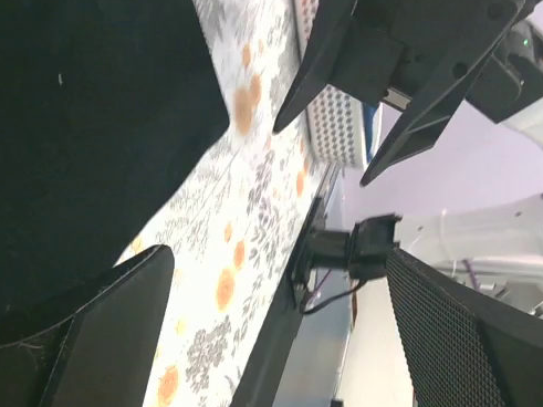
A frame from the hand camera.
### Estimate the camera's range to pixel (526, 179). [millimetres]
801 millimetres

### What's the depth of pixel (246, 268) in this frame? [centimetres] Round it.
45 centimetres

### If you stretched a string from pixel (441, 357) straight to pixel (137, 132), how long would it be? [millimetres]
216 millimetres

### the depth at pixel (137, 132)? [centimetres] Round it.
26 centimetres

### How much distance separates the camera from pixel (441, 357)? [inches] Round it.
4 inches

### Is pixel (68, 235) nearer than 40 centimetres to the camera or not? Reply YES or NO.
YES

